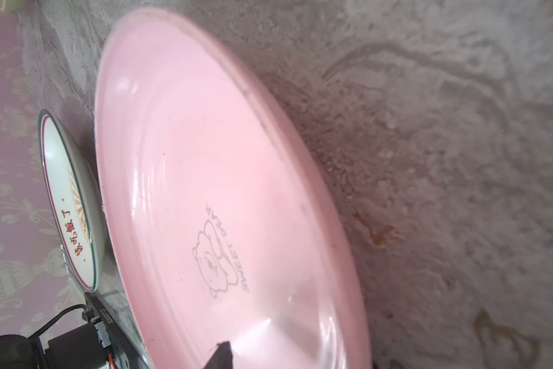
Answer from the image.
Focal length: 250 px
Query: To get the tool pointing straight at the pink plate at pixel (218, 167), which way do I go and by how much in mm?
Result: left 28, up 54
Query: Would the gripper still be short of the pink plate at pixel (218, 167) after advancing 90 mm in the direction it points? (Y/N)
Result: N
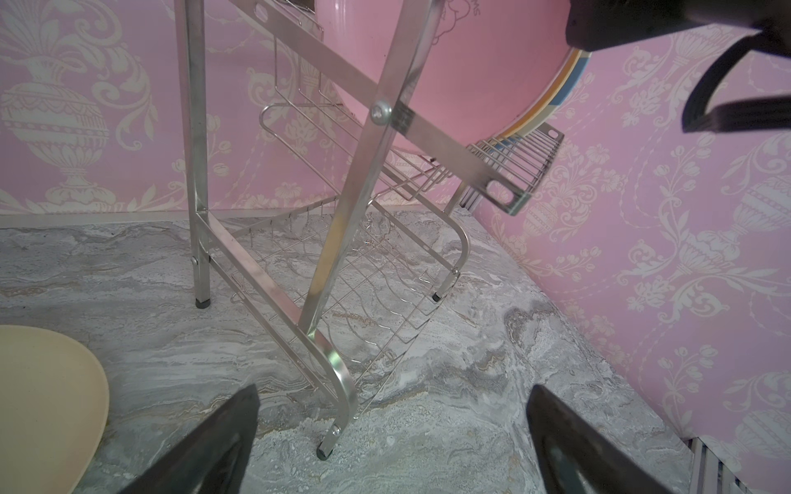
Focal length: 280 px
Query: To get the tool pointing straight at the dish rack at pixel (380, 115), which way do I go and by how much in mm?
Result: left 3, up 79
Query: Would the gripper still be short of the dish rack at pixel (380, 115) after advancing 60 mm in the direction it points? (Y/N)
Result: Y
